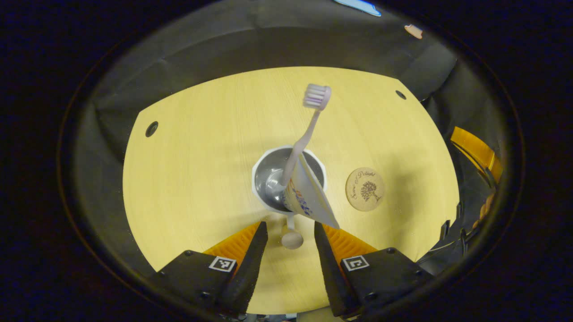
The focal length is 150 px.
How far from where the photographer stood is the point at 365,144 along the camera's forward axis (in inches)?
11.51

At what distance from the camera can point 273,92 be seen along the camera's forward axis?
13.35 inches

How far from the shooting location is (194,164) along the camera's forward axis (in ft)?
0.832

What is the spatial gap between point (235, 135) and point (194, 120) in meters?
0.145

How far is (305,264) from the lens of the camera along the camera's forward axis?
19.7 cm

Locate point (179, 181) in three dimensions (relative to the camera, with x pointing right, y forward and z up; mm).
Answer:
(-228, 237, -47)

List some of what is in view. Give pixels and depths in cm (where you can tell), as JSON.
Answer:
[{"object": "toothbrush", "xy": [302, 143]}, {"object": "white cup", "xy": [268, 154]}, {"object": "toothpaste tube", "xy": [311, 201]}, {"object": "round cork coaster", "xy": [365, 188], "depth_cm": 25.3}, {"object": "light wooden table", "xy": [201, 147], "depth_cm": 26.9}]

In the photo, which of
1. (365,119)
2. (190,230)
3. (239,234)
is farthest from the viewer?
(365,119)

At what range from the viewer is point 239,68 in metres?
0.356

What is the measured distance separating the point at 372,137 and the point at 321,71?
1.057 ft

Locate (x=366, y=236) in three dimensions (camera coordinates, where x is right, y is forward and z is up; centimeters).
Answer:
(16.2, 21.8, -17.1)

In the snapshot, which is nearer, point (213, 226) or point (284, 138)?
point (213, 226)

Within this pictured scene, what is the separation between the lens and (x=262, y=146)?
0.275 meters

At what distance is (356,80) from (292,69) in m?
0.234

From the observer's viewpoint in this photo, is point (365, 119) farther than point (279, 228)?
Yes

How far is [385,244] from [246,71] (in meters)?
0.692

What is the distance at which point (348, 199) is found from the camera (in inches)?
9.70

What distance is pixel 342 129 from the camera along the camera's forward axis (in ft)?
0.997
